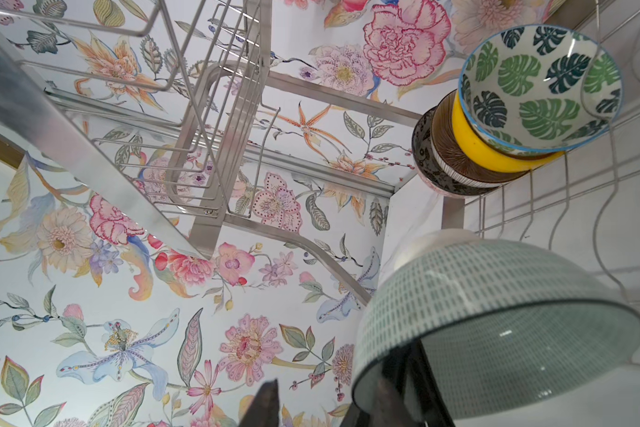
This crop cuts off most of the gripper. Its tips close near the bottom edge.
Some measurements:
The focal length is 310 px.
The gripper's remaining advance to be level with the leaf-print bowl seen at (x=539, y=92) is 259 mm.
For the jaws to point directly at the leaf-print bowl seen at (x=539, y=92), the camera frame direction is up.
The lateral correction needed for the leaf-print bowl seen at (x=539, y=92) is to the right.
